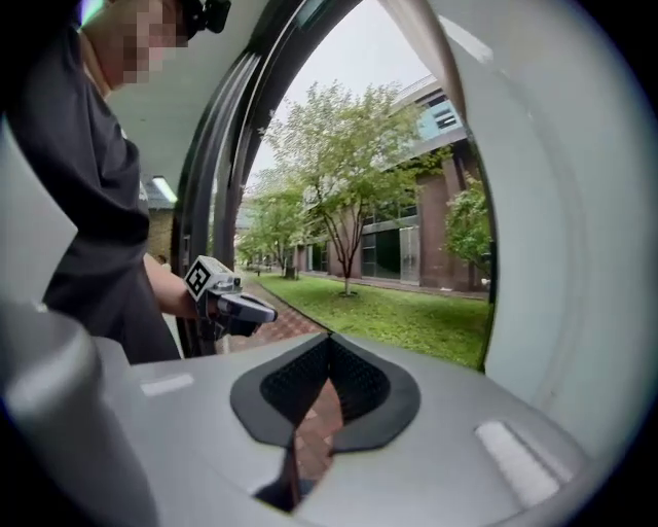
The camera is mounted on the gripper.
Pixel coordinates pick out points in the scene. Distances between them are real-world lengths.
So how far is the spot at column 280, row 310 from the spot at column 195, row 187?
3432 mm
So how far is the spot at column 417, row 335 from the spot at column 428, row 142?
6870 mm
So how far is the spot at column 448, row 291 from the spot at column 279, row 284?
6738 mm
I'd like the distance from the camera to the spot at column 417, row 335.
2023 mm
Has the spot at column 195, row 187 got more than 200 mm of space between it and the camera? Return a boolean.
true
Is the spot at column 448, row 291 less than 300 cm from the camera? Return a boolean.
false
